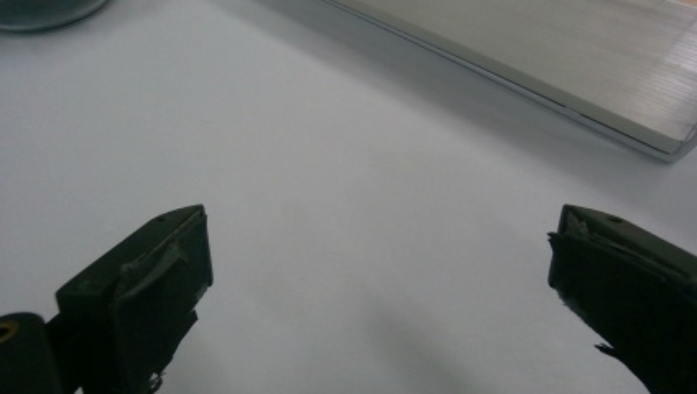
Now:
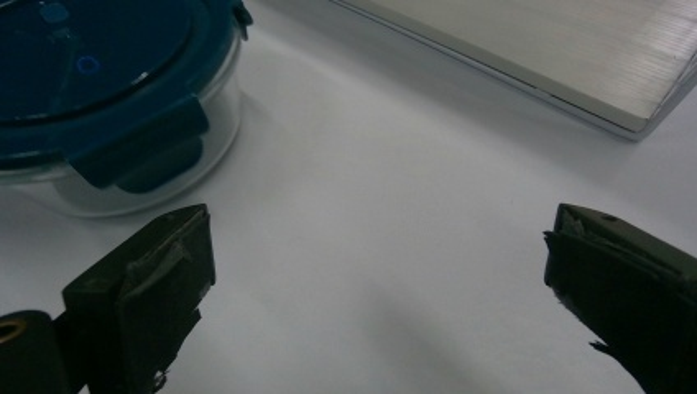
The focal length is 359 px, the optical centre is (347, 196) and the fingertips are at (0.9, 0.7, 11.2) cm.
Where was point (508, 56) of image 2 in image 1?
[535, 74]
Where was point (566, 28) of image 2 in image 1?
[594, 47]
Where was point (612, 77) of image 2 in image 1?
[644, 98]
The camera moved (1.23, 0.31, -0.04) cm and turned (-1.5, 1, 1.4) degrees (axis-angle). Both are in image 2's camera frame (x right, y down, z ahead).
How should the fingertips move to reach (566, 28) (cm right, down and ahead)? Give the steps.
Match in image 1: (594, 47)
Lens distortion: small
Corrected for the turn = (594, 47) rotated by (1.5, -1, -1.4) degrees = (584, 32)
Shift in x = 584 - 566 = 18 px
Pixels from centre = 584 - 347 = 237 px
Depth = (focal length * move right - pixels from centre * move ahead) / shift = (359 * 1.23 - 237 * (-0.04)) / 18 = (441.57 - (-9.48)) / 18 = 451.05 / 18 = 25.1 cm
Right of the camera: about 15.5 cm
Down from the camera: about -11.9 cm
Offset = (right, down, depth) - fingertips = (15.5, -11.9, 25.1) - (0.9, 0.7, 11.2) = (14.6, -12.6, 13.9) cm
Would closing now pinch that exact spot? no
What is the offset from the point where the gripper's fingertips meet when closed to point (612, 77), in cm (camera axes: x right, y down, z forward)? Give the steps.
Match in image 1: (644, 98)
Lens distortion: small
Corrected for the turn = (644, 98) rotated by (1.5, -1, -1.4) degrees = (633, 82)
Shift in x = 633 - 612 = 21 px
Pixels from centre = 633 - 347 = 286 px
Depth = (focal length * move right - pixels from centre * move ahead) / shift = (359 * 1.23 - 286 * (-0.04)) / 21 = (441.57 - (-11.44)) / 21 = 453.01 / 21 = 21.6 cm
Right of the camera: about 16.1 cm
Down from the camera: about -7.2 cm
Offset = (right, down, depth) - fingertips = (16.1, -7.2, 21.6) - (0.9, 0.7, 11.2) = (15.2, -7.9, 10.4) cm
Would closing now pinch that exact spot? no
